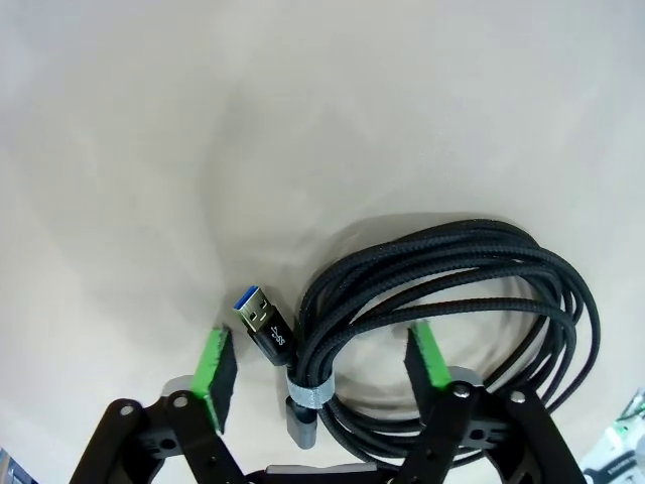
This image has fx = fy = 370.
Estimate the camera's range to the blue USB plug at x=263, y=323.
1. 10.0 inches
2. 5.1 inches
2
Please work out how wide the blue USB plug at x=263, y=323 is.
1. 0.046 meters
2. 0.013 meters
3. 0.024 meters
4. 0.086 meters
2
